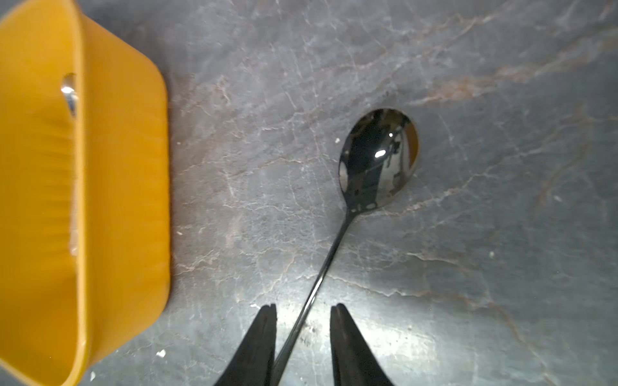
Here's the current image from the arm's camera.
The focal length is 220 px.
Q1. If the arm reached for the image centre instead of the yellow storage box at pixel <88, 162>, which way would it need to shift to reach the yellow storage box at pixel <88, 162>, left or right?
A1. Left

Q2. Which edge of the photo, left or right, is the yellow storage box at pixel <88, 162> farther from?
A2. Right

